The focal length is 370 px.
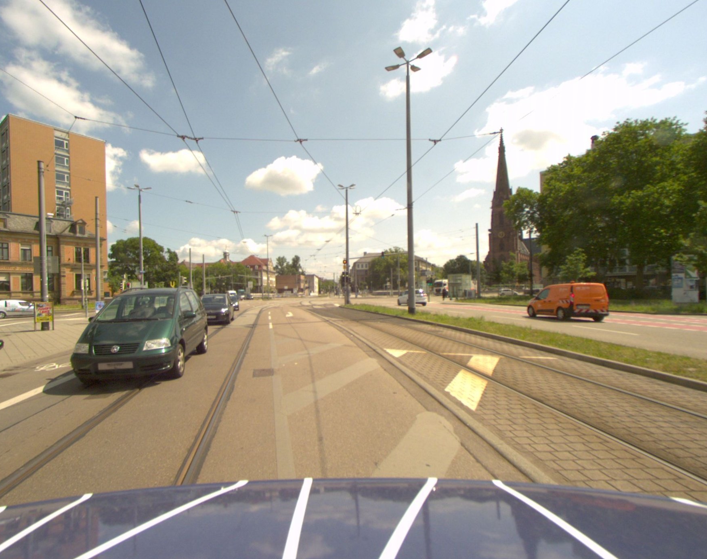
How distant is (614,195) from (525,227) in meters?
11.0

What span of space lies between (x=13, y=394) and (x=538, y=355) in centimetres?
1100

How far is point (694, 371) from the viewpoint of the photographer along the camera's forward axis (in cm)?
746

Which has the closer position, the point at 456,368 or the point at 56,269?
the point at 456,368

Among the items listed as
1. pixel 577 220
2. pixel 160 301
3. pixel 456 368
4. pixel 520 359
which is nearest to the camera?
pixel 160 301

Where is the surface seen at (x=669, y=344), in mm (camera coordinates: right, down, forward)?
(9171, 1951, 12067)

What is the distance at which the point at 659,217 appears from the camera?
1483 inches

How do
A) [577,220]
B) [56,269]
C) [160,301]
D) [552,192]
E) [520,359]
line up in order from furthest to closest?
[552,192] → [577,220] → [56,269] → [520,359] → [160,301]

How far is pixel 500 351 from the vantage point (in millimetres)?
10053

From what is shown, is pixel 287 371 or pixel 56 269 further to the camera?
pixel 56 269

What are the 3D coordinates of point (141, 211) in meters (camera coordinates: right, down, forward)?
(-24.54, -7.74, 39.78)

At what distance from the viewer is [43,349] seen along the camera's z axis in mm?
10587

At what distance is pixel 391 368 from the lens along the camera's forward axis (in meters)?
7.70

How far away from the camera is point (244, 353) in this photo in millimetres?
9819

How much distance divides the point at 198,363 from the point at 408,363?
197 inches

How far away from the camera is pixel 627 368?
7611 millimetres

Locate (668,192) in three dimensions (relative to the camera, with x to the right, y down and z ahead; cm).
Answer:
(2870, -791, 3849)

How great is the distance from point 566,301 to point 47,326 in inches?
923

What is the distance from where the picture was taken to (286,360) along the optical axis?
8.72 metres

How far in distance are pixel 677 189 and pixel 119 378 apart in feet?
156

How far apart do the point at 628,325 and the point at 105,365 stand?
20232 millimetres

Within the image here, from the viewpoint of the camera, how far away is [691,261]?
2549cm

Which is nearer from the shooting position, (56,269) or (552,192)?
(56,269)
